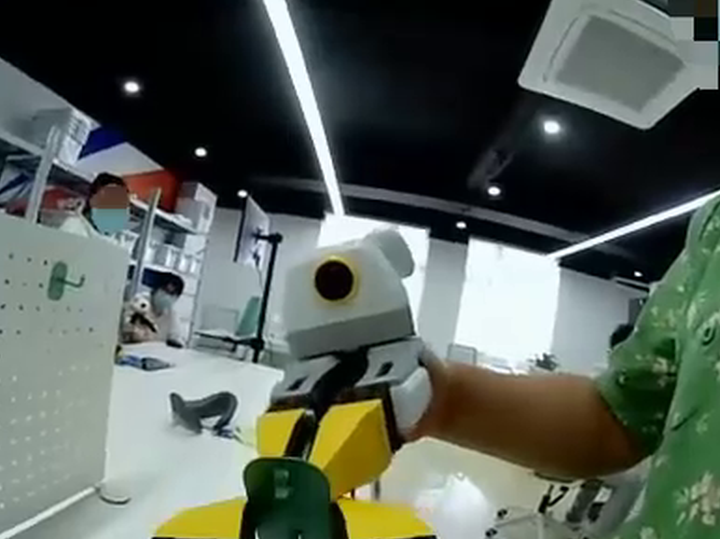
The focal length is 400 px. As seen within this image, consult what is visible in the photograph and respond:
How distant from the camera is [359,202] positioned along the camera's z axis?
580.3 cm

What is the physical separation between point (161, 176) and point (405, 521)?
201.69 inches

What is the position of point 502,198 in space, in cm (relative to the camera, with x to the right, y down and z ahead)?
(189.1, -94.8, 490.1)

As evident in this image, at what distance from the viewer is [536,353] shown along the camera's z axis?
218.57 inches

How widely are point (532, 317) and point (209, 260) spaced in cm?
488.2

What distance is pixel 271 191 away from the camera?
5.804 meters

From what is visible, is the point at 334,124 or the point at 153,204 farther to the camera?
the point at 334,124

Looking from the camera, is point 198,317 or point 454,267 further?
point 454,267

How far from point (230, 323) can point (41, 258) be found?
410.0cm

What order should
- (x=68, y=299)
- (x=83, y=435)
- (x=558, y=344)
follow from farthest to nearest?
(x=558, y=344) → (x=83, y=435) → (x=68, y=299)

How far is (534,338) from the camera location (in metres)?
5.604

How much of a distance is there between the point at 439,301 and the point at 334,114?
133.60 inches

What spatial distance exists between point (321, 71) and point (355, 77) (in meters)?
0.269

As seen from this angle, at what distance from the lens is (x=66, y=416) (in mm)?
364

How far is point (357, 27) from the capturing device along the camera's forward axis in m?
2.298

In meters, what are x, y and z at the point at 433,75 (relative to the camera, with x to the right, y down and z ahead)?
(0.614, -1.479, 2.733)

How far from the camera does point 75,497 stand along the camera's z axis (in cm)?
37.5

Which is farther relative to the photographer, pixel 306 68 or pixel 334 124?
pixel 334 124

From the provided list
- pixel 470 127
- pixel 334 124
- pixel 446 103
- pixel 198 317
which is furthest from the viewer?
pixel 198 317

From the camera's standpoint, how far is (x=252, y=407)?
112.0 cm

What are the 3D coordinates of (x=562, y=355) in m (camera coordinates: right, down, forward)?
(3.248, 1.221, 5.540)

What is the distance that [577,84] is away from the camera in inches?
68.38

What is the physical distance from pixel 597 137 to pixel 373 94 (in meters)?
2.040
